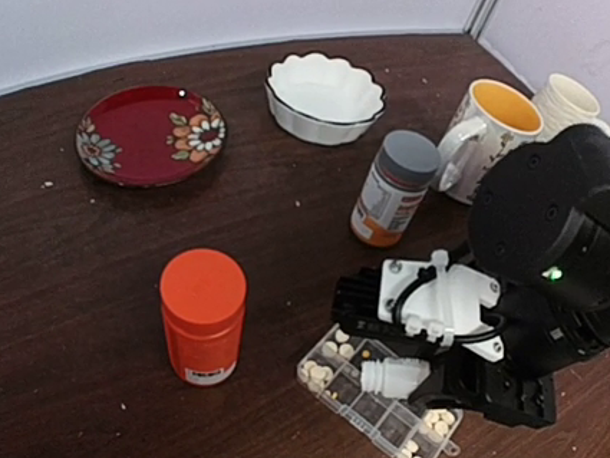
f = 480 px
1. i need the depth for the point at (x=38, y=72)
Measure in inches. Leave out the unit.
21.1
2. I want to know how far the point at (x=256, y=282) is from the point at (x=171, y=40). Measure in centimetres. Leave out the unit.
38.7
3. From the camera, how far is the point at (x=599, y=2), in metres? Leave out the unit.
0.642
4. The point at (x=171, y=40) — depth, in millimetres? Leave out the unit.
611
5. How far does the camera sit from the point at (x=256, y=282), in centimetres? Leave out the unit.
41.3
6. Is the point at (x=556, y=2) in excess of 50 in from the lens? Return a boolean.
false
